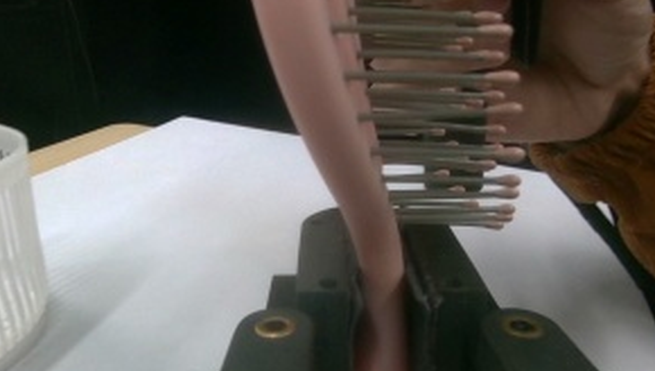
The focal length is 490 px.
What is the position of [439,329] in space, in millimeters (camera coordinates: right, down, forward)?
(17, 22, 74)

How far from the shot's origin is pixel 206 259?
0.328 meters

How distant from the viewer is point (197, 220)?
37.8 cm

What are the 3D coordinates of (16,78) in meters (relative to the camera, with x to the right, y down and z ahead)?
(-0.772, -0.266, 1.227)

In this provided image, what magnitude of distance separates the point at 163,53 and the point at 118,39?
158mm

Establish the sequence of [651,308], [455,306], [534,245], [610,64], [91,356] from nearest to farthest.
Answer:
[455,306]
[610,64]
[91,356]
[651,308]
[534,245]

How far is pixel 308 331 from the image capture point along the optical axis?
0.067 m

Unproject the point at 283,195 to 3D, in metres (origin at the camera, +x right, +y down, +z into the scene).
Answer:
(-0.039, 0.009, 0.433)

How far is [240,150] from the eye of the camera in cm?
53.1

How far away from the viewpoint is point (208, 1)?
3.551 feet

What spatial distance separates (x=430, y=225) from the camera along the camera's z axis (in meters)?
0.098

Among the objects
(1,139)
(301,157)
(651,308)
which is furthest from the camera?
(301,157)

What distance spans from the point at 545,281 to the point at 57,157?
1.645ft

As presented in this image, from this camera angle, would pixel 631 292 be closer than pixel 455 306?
No

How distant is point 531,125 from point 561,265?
178 mm

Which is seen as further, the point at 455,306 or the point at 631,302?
the point at 631,302

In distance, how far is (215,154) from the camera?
51.1 centimetres

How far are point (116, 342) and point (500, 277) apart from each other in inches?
9.65

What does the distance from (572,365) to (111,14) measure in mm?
1389

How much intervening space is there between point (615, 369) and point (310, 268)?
24.8 centimetres

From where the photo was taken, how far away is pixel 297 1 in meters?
0.067

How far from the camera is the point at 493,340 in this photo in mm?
65

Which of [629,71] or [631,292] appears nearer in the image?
[629,71]
